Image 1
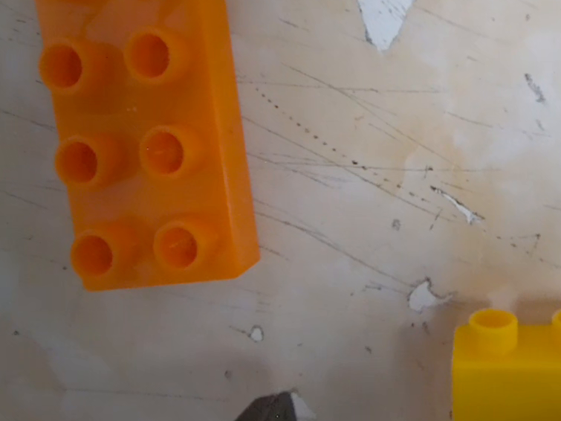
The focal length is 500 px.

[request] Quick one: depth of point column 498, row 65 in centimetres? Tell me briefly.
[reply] Roughly 8.7cm from the viewpoint.
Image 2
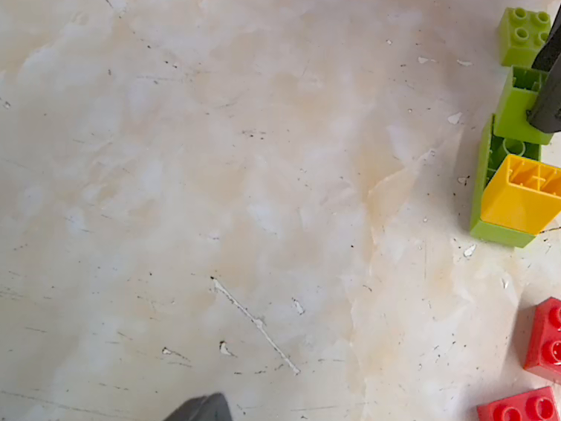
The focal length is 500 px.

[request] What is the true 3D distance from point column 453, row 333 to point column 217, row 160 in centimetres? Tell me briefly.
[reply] Around 14.7cm, point to point.
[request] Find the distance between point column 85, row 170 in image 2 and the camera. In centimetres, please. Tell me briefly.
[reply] Roughly 28.7cm from the viewpoint.
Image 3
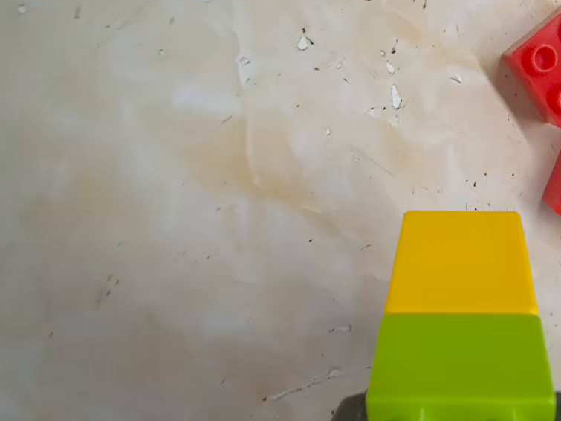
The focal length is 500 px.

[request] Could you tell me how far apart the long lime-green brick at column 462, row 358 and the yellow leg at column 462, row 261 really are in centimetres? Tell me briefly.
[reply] roughly 2.7cm
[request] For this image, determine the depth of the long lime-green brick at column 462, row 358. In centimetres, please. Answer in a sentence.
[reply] I'd say 8.6cm.
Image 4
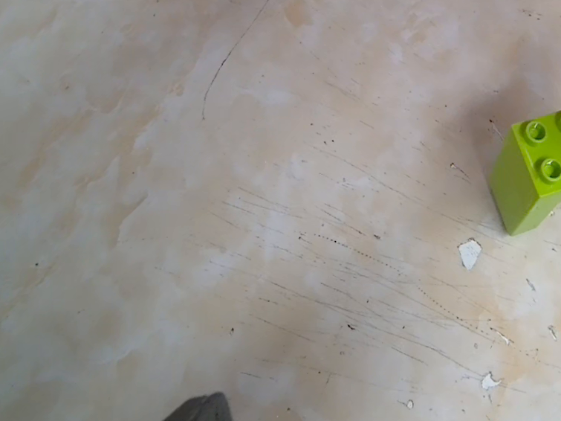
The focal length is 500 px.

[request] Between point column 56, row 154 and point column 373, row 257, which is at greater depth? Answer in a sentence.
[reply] My answer is point column 56, row 154.
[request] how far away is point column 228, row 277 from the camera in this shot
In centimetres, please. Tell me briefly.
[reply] 26.7cm.
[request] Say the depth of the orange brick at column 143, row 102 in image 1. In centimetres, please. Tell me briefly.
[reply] 10.3cm.
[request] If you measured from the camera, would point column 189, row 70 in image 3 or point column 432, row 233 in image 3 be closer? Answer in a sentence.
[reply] Point column 432, row 233 in image 3 is in front.
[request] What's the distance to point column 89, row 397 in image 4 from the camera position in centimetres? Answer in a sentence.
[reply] Its depth is about 27.0cm.
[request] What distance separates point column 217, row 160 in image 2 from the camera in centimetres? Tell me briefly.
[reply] 28.4cm, roughly.
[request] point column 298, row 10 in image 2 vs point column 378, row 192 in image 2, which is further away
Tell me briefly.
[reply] Probably point column 298, row 10 in image 2.
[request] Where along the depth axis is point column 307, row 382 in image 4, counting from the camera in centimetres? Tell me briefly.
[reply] Depth: 24.3cm.
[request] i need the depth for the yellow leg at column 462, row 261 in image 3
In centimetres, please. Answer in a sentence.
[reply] The depth is 10.9cm.
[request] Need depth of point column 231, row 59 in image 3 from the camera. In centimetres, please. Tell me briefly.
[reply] 19.6cm or so.
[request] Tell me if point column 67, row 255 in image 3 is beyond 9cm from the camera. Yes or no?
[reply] yes
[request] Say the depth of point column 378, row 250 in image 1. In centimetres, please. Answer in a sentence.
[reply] It's 10.3cm away.
